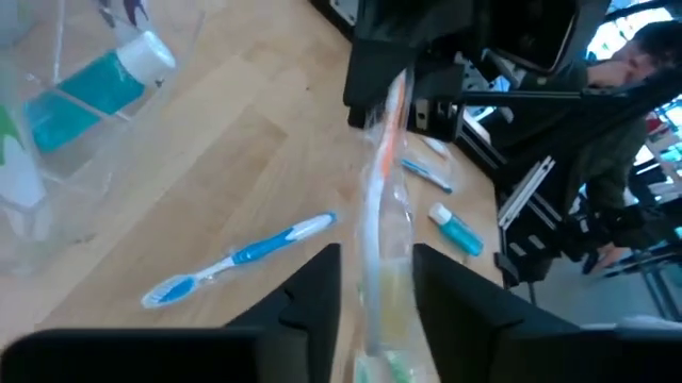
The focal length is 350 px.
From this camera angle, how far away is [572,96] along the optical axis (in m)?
0.544

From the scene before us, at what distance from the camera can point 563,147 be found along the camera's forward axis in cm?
59.2

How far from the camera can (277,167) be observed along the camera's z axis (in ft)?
1.072

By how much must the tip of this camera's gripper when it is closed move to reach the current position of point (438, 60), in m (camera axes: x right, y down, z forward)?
(0.044, -0.097, 0.088)

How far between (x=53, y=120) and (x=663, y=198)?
87.6 cm

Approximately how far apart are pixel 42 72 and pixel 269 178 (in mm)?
173

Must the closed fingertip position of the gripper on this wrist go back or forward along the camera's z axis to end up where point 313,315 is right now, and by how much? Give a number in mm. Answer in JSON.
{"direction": "back", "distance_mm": 47}

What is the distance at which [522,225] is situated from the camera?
718mm

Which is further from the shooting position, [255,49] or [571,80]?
[571,80]

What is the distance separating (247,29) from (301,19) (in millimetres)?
119

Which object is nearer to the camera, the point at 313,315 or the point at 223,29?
the point at 313,315

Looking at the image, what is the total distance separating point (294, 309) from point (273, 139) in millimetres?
293

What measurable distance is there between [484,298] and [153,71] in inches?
8.07

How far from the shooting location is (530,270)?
2.592 feet

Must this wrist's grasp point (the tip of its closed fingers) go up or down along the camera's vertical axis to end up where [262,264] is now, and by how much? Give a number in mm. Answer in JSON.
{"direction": "down", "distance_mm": 35}

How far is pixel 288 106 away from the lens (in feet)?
1.246

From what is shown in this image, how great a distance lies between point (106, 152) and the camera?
0.233 metres

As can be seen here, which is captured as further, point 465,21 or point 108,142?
point 108,142

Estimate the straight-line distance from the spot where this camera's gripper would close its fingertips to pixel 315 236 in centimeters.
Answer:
20.9

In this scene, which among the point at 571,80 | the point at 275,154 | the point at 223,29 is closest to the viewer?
the point at 275,154

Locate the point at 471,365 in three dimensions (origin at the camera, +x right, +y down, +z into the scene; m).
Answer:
(0.025, 0.034, 0.067)

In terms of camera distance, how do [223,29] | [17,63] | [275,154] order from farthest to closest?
[223,29] → [275,154] → [17,63]

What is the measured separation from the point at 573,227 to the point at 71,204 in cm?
84.2

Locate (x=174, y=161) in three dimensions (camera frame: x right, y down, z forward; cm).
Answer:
(-13.0, -2.6, 26.3)

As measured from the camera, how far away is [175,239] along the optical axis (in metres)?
0.235

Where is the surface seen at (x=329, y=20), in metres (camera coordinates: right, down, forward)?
(-0.022, -0.275, 0.543)

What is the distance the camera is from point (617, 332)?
3.5 centimetres
